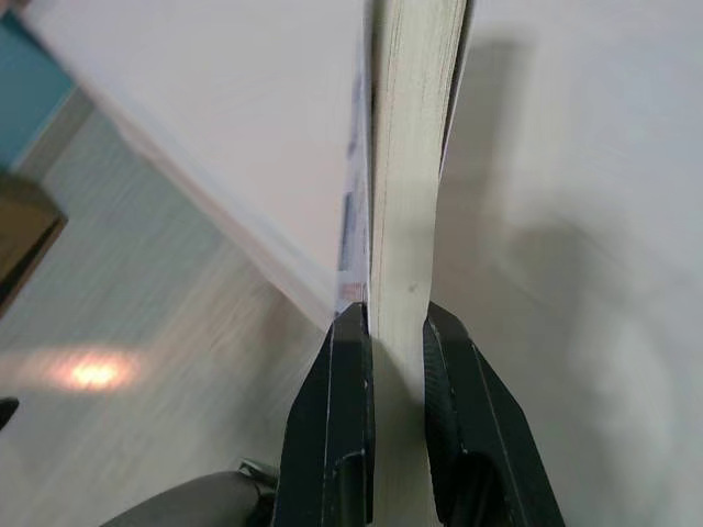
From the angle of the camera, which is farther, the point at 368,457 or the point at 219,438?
the point at 219,438

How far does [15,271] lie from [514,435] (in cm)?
127.8

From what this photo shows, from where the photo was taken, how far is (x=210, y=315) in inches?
33.57

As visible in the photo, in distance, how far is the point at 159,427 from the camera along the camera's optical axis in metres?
0.824

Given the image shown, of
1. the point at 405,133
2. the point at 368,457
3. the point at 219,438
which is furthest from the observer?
the point at 219,438

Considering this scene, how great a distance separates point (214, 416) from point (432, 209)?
0.808 m

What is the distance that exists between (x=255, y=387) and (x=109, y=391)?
331mm

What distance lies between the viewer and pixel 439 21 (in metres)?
0.091

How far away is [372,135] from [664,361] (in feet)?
0.672

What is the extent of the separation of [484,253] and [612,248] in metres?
0.065

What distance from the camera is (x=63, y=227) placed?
3.511 feet

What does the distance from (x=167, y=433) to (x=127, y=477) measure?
0.112 meters

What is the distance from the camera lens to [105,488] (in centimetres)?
82.7

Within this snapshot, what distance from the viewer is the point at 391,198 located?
3.52 inches

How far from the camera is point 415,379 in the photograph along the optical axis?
0.277 feet

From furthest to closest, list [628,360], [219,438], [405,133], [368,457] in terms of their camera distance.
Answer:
1. [219,438]
2. [628,360]
3. [405,133]
4. [368,457]

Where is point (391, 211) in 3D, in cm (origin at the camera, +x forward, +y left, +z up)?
(8.9, -0.8, 0.9)

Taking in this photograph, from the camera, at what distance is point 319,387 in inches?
2.91

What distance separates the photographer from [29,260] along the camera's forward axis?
3.456 feet

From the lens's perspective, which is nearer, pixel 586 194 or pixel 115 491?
pixel 586 194

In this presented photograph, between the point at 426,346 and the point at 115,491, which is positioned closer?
the point at 426,346

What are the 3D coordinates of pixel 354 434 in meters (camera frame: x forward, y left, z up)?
(0.066, 0.000, -0.026)

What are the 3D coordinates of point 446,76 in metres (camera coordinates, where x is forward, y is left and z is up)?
(0.092, -0.020, 0.038)
